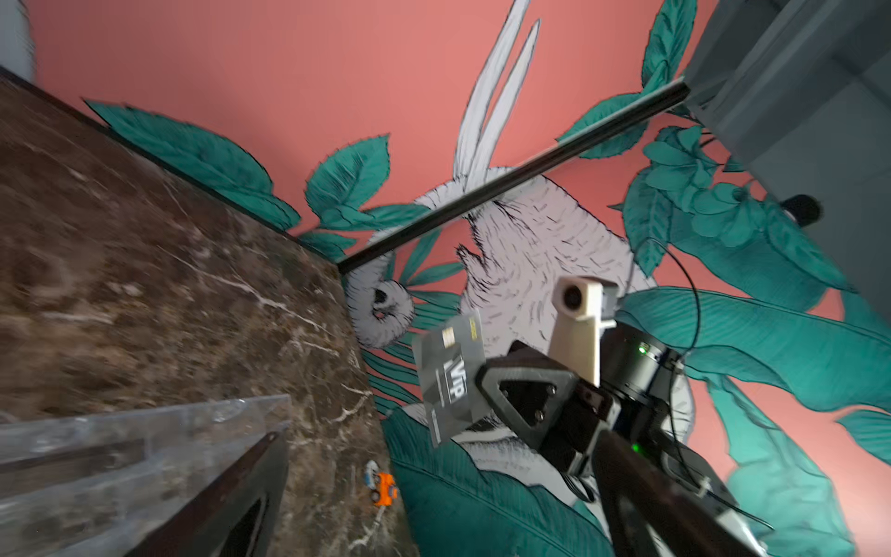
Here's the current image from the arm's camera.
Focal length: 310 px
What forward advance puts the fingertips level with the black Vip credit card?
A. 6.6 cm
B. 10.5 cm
B

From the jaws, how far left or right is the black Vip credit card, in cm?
Right 0.9 cm

